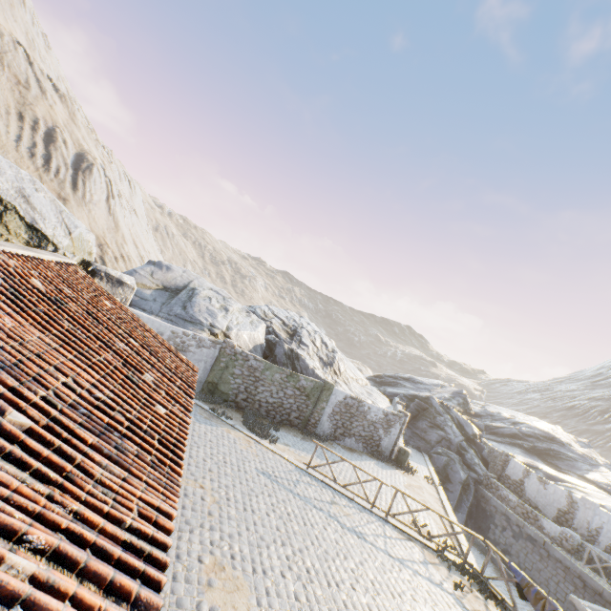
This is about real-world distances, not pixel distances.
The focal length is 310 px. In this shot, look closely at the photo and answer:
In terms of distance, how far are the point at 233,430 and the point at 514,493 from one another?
2179cm

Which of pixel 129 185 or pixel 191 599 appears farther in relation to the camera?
pixel 129 185

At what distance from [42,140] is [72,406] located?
42.4 m

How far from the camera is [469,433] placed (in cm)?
2702

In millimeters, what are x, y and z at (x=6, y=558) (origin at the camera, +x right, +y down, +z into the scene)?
(-1742, 1470, 1778)

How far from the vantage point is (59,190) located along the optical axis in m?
30.8

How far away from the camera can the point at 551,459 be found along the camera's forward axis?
1185 inches

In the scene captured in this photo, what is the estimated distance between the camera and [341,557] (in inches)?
339

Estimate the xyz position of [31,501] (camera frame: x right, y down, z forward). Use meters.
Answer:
(-1.93, 1.38, 2.15)

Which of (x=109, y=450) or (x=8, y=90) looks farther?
(x=8, y=90)

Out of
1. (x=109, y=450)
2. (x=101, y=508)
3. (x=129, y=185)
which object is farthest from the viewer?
(x=129, y=185)

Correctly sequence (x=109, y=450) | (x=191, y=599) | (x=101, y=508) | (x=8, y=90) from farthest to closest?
1. (x=8, y=90)
2. (x=191, y=599)
3. (x=109, y=450)
4. (x=101, y=508)

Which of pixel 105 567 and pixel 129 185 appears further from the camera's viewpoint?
pixel 129 185

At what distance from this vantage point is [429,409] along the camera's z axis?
1123 inches

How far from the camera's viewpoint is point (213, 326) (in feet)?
57.3

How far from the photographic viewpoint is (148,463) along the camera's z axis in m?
3.53

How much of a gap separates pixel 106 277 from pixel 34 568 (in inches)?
581

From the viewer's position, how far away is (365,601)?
7.41 meters

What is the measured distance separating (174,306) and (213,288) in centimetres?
571

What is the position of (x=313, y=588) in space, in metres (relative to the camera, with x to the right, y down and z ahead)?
(0.19, 6.60, 7.12)

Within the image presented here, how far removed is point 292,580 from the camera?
7070 mm

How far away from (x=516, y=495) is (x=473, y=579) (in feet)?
51.2

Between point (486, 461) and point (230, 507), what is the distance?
25869 millimetres
